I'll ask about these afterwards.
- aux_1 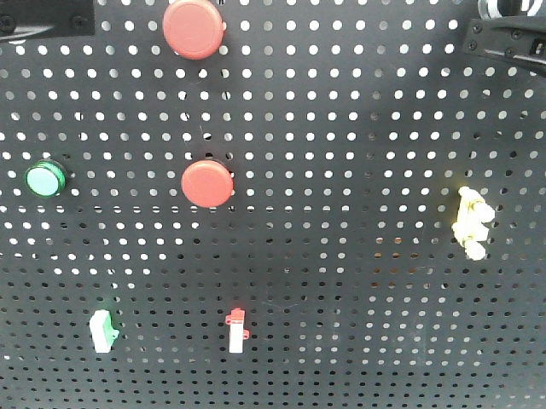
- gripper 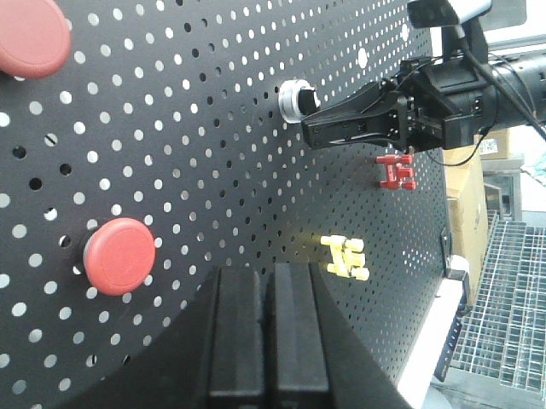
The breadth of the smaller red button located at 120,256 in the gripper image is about 39mm.
